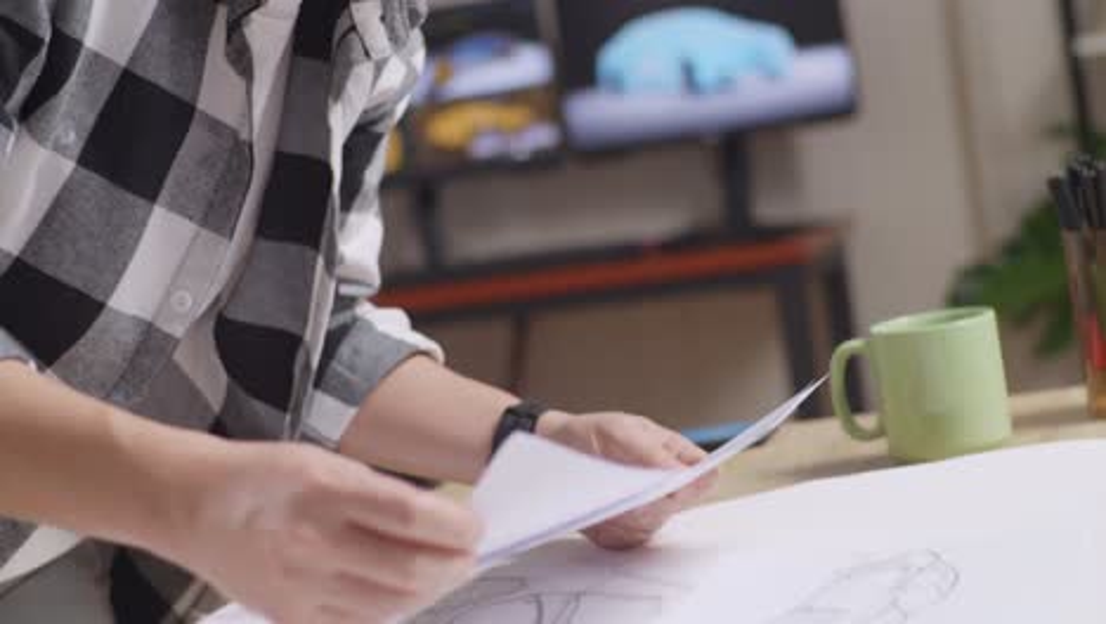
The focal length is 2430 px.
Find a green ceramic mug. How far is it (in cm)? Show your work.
Position in the image: (932, 384)
Edge pixels: (833, 388), (1005, 381)
Apparent size = √((1005 - 833)² + (388 - 381)²) = 172 px
True size ≈ 13.2 cm
Distance = focal length · true size / apparent size = 2430 · 13.2 / 172 = 186.5 cm
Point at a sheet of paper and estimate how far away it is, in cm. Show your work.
Position in the image: (582, 488)
Edge pixels: (480, 516), (821, 384)
Apparent size = √((821 - 480)² + (516 - 384)²) = 366 px
True size ≈ 20.8 cm
Distance = focal length · true size / apparent size = 2430 · 20.8 / 366 = 138.1 cm
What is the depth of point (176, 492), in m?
1.389
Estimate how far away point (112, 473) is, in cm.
141.5
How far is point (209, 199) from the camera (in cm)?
175.6
